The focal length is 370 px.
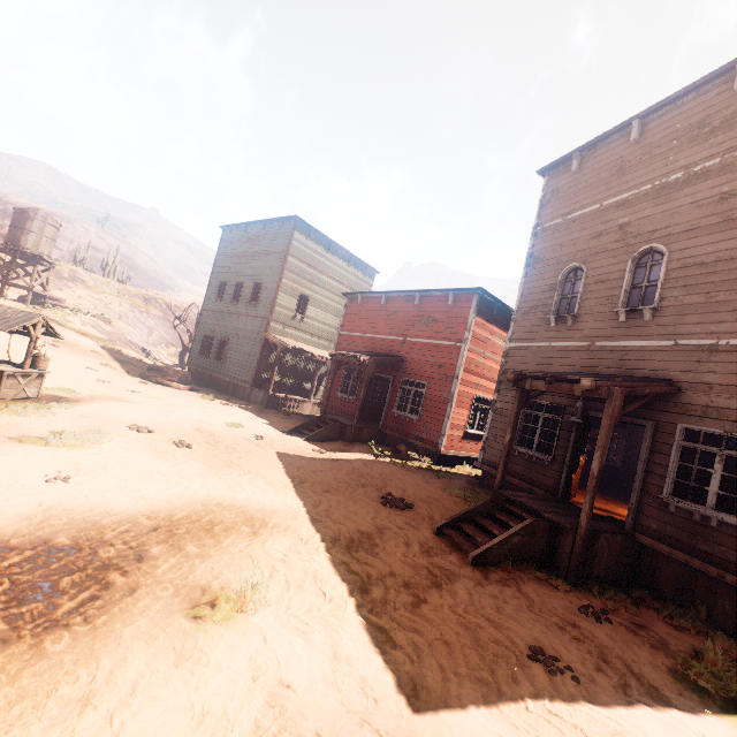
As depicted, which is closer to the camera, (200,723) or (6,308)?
(200,723)

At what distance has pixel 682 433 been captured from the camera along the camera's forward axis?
7.25 m

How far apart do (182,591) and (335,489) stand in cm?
506

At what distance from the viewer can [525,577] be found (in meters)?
6.50

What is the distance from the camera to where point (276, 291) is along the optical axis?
69.9 ft

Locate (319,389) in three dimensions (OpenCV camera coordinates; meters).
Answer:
(-3.36, 1.46, 25.28)

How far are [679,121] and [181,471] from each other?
13.8m

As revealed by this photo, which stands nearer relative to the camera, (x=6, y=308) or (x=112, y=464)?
(x=112, y=464)

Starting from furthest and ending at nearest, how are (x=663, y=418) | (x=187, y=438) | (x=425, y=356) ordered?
1. (x=425, y=356)
2. (x=187, y=438)
3. (x=663, y=418)

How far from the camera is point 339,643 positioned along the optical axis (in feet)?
12.2

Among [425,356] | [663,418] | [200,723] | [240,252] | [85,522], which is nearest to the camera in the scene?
[200,723]

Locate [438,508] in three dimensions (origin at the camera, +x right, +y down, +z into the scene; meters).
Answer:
(1.70, 3.41, 8.98)

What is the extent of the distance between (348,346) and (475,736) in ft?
54.0

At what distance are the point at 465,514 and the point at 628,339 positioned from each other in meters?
5.59

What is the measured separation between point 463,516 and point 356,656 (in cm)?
463

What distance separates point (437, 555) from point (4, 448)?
305 inches

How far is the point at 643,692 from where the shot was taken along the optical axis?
13.7ft

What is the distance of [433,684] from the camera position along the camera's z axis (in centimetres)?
348

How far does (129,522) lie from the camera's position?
16.6ft

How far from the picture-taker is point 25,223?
989 inches

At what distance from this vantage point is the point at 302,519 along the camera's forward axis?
658cm

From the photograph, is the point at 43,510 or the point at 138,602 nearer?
the point at 138,602

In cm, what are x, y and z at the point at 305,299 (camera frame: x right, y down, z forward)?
(-396, -433, 2327)
